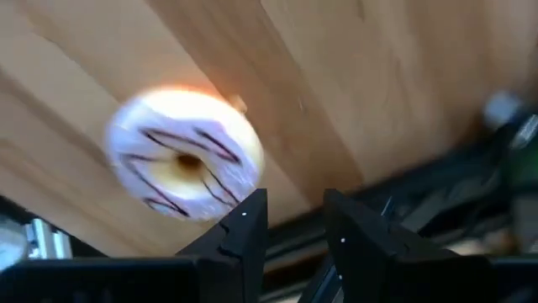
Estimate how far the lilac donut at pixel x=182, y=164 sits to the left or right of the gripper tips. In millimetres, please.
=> 60 mm left
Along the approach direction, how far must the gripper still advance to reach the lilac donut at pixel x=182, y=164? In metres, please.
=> 0.042 m
